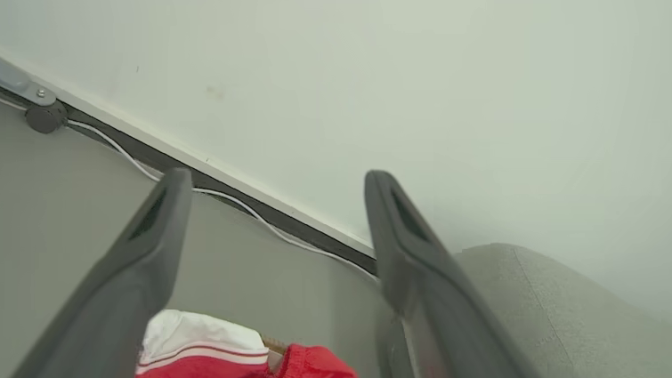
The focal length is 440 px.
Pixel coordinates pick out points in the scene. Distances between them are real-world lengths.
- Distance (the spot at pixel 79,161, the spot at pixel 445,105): 22.0 inches.
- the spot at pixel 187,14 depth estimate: 21.4 inches.
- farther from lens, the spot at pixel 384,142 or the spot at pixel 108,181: The spot at pixel 384,142.
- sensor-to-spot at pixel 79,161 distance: 23.6 inches.
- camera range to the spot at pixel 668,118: 28.3 inches.
